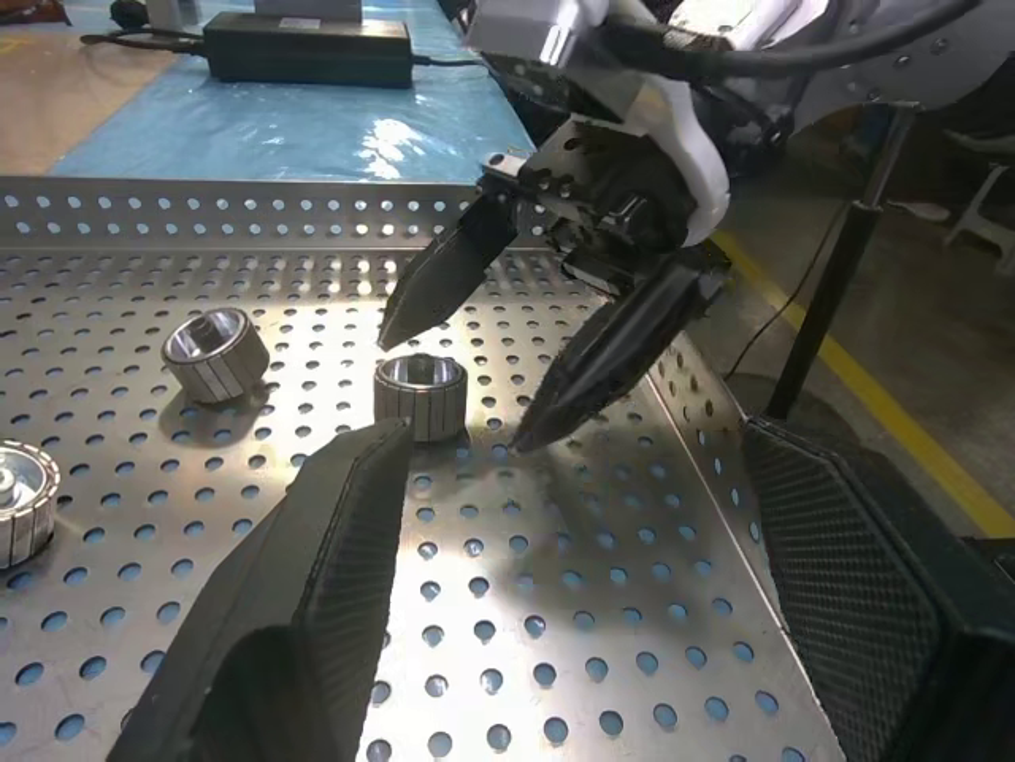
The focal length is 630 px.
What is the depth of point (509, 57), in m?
0.173
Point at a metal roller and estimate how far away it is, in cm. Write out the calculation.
Position in the image: (421, 388)
Endpoints: (375, 398), (467, 398)
Span in pixels = 467 − 375 = 92 px
True span ≈ 3.4 cm
Distance = focal length × true span ÷ span in pixels = 630 × 3.4 ÷ 92 = 23.3 cm
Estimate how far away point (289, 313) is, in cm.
30.0
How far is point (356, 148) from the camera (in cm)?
48.2
